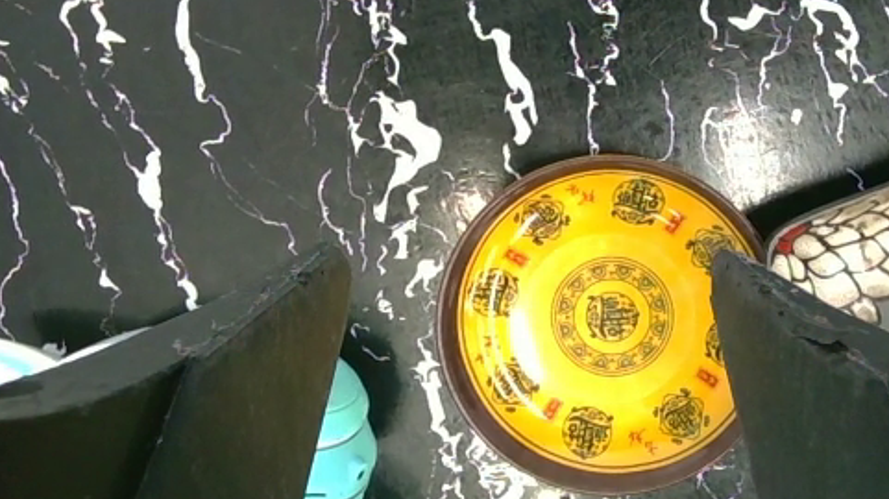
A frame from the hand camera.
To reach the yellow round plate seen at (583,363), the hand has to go right.
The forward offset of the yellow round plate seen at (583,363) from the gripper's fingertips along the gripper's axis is 2.5 in.
